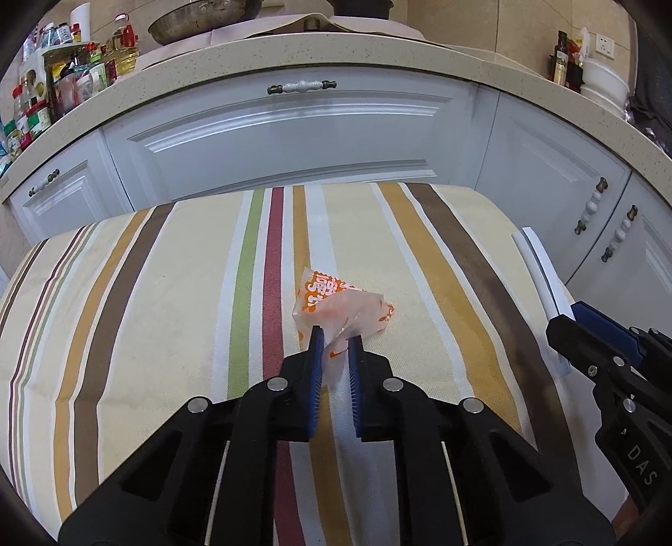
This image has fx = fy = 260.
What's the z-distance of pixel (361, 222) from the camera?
8.3 inches
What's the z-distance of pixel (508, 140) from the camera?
16.4 inches
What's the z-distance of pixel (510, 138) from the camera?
16.2 inches
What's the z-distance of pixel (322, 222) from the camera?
8.3 inches
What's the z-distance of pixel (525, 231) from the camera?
4.8 inches
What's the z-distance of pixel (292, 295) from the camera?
6.3 inches
